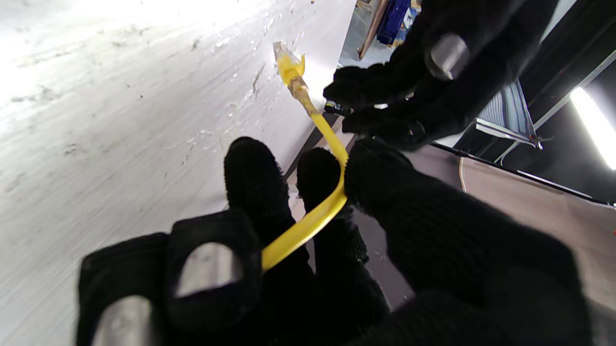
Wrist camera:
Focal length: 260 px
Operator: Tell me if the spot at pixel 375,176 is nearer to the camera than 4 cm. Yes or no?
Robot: No
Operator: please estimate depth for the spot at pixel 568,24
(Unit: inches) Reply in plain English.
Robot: The range from the camera to the spot at pixel 568,24 is 127.6 in.
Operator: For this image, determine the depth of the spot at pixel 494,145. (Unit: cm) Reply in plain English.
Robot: The range from the camera to the spot at pixel 494,145 is 425.2 cm.
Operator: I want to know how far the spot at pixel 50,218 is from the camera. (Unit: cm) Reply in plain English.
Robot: The spot at pixel 50,218 has a depth from the camera of 14.2 cm.
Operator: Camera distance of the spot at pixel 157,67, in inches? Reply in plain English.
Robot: The distance from the camera to the spot at pixel 157,67 is 6.7 in.
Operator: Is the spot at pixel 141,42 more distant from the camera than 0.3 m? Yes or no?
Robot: No
